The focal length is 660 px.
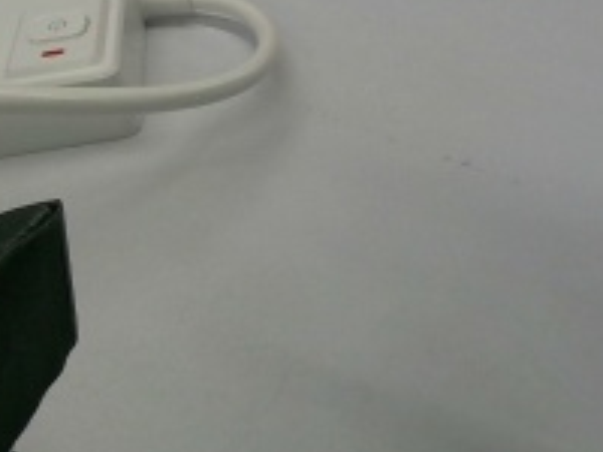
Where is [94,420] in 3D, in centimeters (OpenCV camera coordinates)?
(-4.5, 4.2, 14.7)

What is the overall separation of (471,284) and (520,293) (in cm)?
1.1

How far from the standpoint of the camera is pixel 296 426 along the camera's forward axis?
5.58 inches

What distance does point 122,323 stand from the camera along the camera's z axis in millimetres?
162

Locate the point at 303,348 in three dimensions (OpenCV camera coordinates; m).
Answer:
(0.000, 0.028, 0.154)

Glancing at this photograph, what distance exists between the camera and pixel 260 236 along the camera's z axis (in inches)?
6.92

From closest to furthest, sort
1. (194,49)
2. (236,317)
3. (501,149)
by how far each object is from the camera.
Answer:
(236,317)
(501,149)
(194,49)

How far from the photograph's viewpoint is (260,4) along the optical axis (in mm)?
248

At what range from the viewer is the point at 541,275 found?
16.0 cm

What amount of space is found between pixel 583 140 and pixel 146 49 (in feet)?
0.50

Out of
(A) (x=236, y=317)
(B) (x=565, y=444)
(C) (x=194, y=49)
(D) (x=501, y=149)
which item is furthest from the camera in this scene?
(C) (x=194, y=49)

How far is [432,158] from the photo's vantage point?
18.9cm

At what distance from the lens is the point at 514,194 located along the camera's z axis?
0.583ft

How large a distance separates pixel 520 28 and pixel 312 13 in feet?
0.25

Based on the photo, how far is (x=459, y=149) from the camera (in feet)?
0.62

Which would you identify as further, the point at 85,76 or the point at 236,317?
the point at 85,76

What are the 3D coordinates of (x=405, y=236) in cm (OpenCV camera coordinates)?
(2.7, 0.3, 17.2)

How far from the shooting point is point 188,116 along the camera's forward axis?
0.21m

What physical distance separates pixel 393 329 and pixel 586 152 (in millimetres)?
81

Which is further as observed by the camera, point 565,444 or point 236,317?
point 236,317

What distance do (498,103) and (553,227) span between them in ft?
0.16

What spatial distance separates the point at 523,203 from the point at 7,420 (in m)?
0.14

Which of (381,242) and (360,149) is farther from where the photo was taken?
(360,149)
